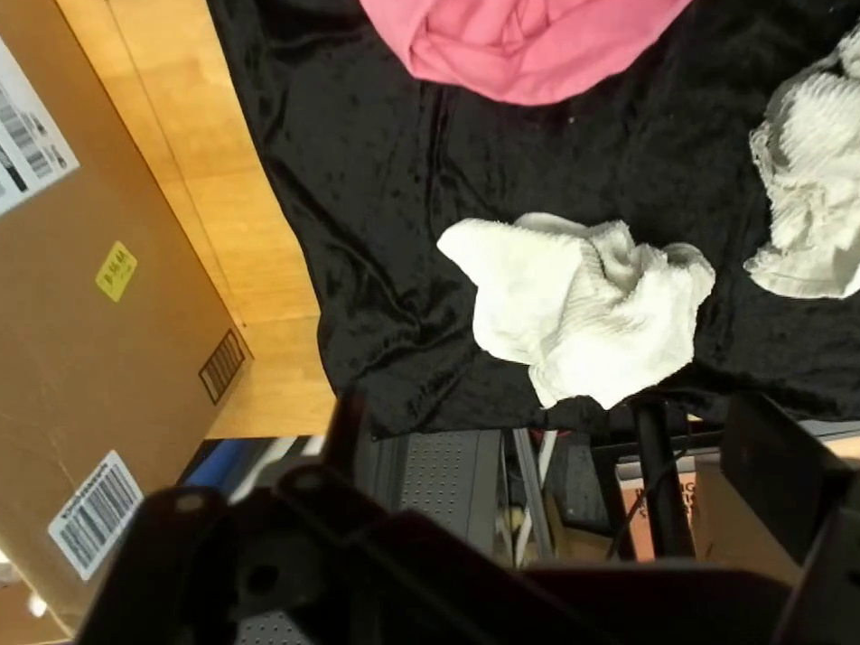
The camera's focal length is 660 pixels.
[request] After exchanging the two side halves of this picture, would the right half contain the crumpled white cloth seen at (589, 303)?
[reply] no
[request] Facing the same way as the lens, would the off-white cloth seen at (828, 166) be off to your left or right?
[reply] right
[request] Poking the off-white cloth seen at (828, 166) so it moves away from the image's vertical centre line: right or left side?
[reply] left
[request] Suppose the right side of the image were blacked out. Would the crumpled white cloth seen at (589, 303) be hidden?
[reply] yes
